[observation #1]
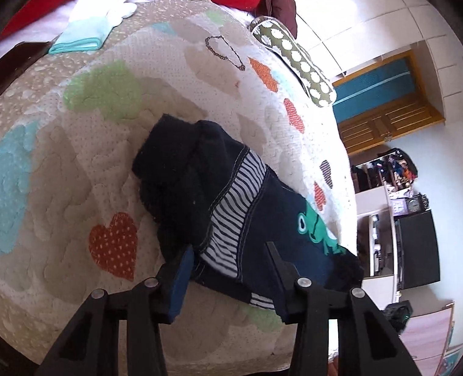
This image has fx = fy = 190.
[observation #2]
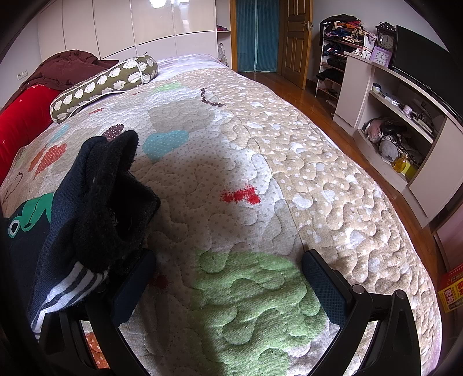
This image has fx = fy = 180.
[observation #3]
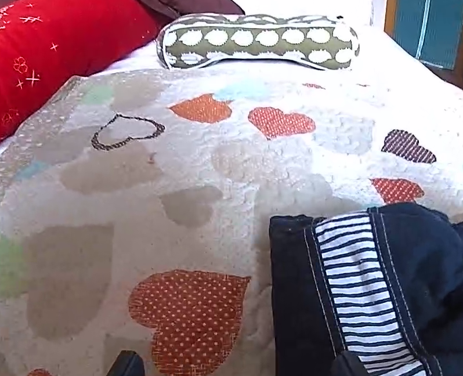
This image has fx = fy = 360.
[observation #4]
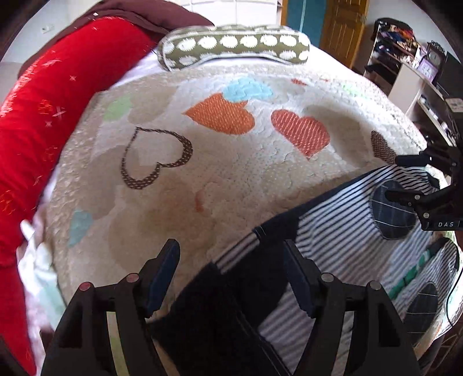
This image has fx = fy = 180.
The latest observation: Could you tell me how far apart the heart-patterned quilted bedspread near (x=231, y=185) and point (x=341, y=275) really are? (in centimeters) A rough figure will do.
Roughly 15cm.
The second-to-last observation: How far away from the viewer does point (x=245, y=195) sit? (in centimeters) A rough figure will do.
Roughly 35cm.
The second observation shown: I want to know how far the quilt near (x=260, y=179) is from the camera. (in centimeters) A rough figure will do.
Roughly 13cm.
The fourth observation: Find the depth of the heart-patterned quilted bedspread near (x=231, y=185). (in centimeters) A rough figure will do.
Roughly 19cm.
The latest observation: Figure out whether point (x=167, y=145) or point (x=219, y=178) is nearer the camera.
Point (x=219, y=178).
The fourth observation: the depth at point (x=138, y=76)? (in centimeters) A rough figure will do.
Roughly 36cm.
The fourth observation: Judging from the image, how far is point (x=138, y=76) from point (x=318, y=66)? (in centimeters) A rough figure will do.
Roughly 52cm.
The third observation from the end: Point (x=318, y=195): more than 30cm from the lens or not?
No.
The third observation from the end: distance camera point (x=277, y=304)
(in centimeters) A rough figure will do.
Roughly 8cm.
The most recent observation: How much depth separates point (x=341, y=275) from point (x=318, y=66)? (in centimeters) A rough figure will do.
Roughly 25cm.
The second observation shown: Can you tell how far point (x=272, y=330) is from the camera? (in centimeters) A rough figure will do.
Roughly 7cm.
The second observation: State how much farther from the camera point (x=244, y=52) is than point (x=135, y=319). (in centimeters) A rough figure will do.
Roughly 228cm.
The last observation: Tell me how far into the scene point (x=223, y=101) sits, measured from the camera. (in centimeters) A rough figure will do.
Roughly 26cm.
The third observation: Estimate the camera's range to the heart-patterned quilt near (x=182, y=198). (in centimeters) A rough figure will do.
Roughly 35cm.
